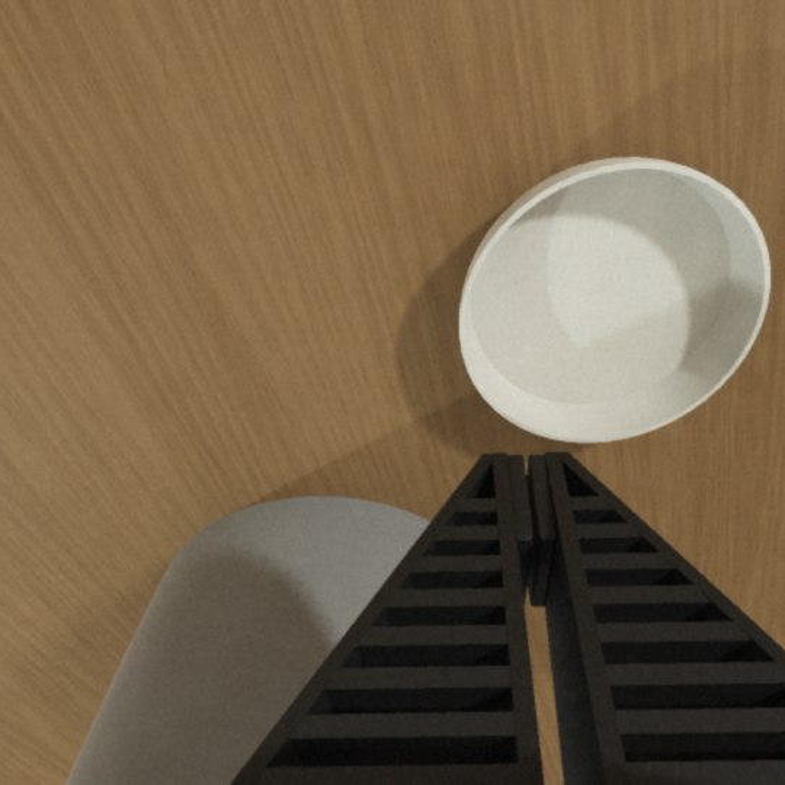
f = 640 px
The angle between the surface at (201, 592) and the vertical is 4 degrees.
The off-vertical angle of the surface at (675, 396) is 11 degrees.
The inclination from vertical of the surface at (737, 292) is 17 degrees.
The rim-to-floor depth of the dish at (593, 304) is 1.4 cm.
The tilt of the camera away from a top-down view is 34 degrees.
